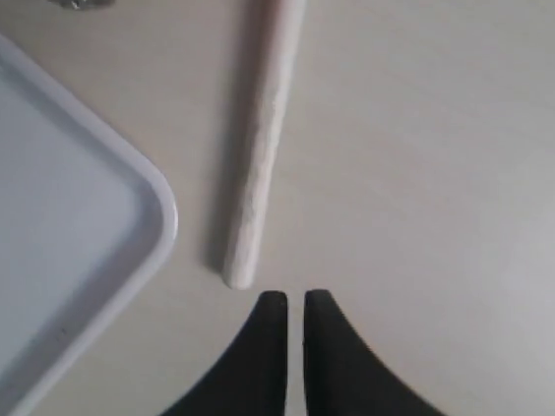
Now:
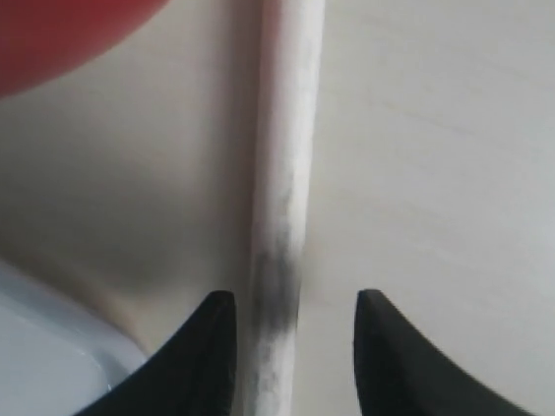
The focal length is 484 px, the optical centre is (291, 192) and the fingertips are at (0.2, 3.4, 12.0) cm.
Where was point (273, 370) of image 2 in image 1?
[252, 208]
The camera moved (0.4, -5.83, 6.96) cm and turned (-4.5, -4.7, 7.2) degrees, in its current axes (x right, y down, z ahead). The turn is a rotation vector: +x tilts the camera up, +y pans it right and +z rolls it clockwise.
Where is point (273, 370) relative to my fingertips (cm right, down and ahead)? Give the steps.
In image 1: (252, 208)
Lens distortion: small
Without the rotation = (252, 208) rotated by (4.5, 4.7, -7.2) degrees = (292, 172)
Parallax in y = 172 - 370 = -198 px
Pixels from centre = 172 - 192 = -20 px
Depth = (focal length * move down - pixels from centre * move ahead) / parallax = (484 * (-5.83) - (-20) * 6.96) / (-198) = (-2821.72 - (-139.2)) / (-198) = -2682.52 / (-198) = 13.5 cm
Right of the camera = (x - centre x) * depth / focal length = (273 - 291) * 13.5 / 484 = -0.5 cm
Down from the camera = (y - centre y) * depth / focal length = (370 - 192) * 13.5 / 484 = 5.0 cm
Offset = (right, down, depth) - fingertips = (-0.5, 5.0, 13.5) - (0.2, 3.4, 12.0) = (-0.7, 1.6, 1.5) cm
Would the fingertips close on that exact spot? no
